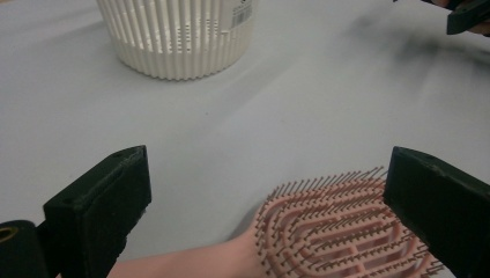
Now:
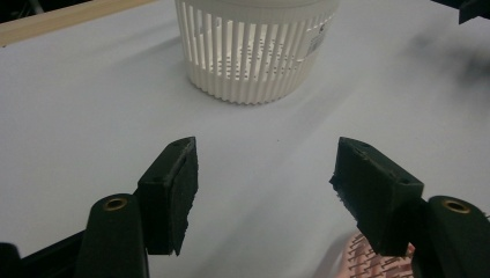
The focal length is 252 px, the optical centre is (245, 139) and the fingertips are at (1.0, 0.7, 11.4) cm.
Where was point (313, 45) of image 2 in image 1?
[238, 16]
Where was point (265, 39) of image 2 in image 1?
[190, 14]
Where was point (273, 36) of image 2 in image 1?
[197, 10]
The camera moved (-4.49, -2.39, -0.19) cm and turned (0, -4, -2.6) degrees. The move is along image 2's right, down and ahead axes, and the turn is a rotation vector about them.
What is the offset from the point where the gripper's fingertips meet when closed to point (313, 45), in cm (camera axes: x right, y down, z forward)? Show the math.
In image 1: (238, 16)
Lens distortion: small
Corrected for the turn = (238, 16) rotated by (0, 4, 2.6) degrees = (261, 16)
Disparity in x = 261 − 313 = -52 px
Pixels from centre = 261 − 245 = 16 px
Depth = (focal length × move right − pixels from centre × move ahead) / disparity = (252 × (-4.49) − 16 × (-0.19)) / (-52) = (-1131.48 − (-3.04)) / (-52) = -1128.44 / (-52) = 21.7 cm
Right of the camera = (x − centre x) × depth / focal length = (313 − 245) × 21.7 / 252 = 5.9 cm
Down from the camera = (y − centre y) × depth / focal length = (45 − 139) × 21.7 / 252 = -8.1 cm
From the fingertips = (right, down, depth) − fingertips = (5.9, -8.1, 21.7) − (1.0, 0.7, 11.4) = (4.9, -8.8, 10.3) cm
Between the fingers? no
